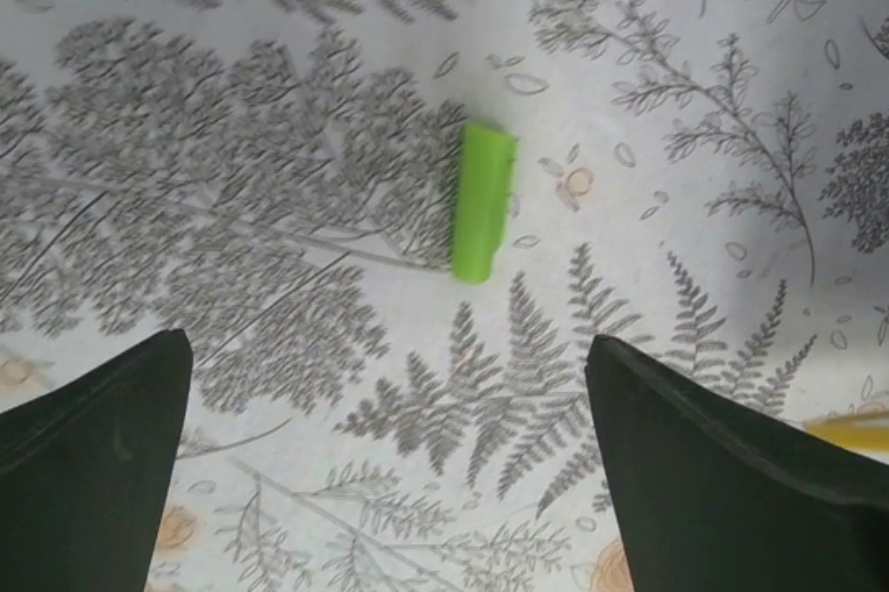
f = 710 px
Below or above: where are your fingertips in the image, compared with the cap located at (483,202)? Below
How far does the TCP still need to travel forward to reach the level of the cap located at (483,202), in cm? 4.3
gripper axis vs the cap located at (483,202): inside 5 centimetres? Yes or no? Yes
